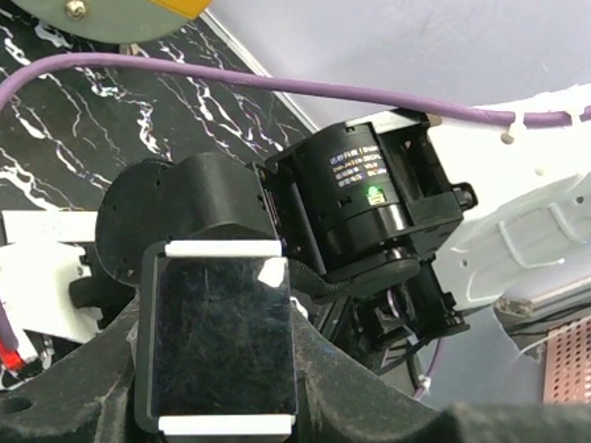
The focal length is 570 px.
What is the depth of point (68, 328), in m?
0.312
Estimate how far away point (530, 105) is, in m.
0.285
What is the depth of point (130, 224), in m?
0.254
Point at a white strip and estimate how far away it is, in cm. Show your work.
Position in the image: (183, 247)
Endpoints: (165, 250), (280, 248)
Size in pixels = sqrt((280 - 165)^2 + (250 - 248)^2) = 115 px
Physical size ≈ 1.8 cm
Distance from the camera = focal length * physical size / size in pixels = 570 * 1.8 / 115 = 8.9 cm
